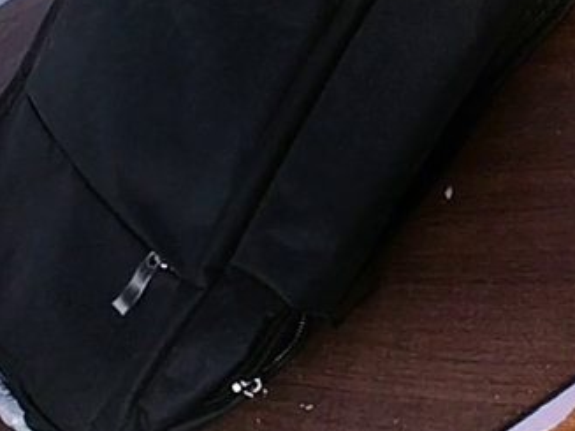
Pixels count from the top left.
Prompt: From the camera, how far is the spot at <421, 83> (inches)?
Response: 8.1 in

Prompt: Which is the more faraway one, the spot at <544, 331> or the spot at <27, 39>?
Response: the spot at <27, 39>

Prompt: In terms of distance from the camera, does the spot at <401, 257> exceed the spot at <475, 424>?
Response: yes

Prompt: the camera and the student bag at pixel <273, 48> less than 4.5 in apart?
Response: no

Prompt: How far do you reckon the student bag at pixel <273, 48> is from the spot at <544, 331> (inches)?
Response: 6.0 in

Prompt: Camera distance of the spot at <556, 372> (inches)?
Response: 8.0 in

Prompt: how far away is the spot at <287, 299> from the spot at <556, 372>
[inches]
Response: 4.1 in

